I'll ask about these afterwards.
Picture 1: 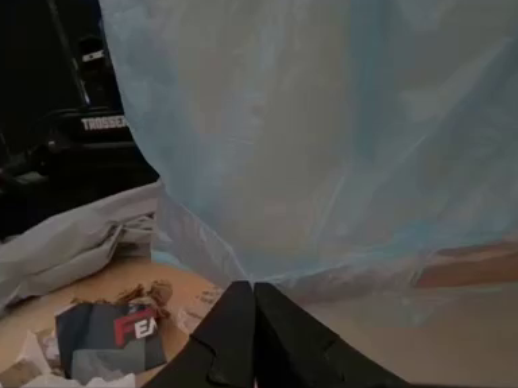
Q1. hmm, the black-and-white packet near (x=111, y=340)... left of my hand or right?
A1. Left

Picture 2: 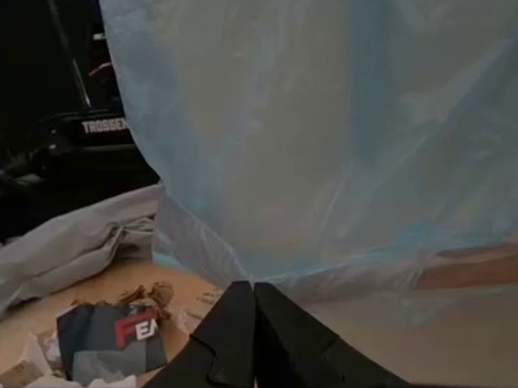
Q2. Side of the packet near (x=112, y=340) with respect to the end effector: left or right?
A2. Left

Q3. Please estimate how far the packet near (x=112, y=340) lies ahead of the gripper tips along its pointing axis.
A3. 0.266 meters

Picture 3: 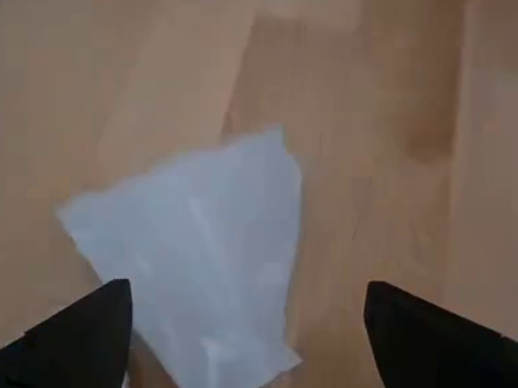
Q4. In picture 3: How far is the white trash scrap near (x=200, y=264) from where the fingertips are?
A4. 0.042 meters

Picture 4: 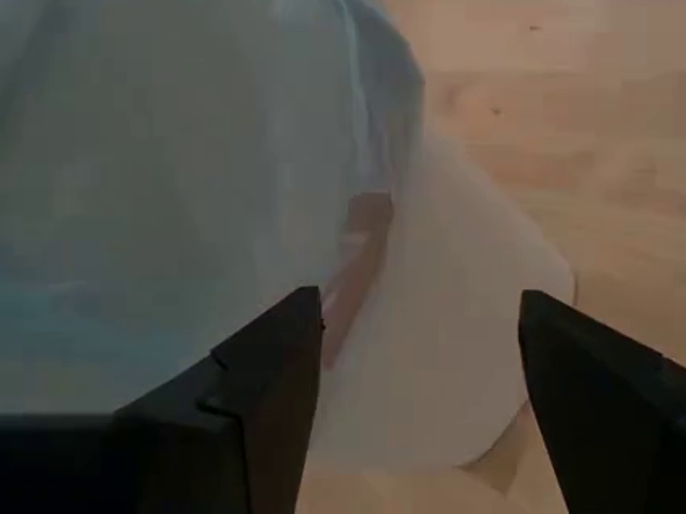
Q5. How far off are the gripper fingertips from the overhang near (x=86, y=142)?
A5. 0.089 meters

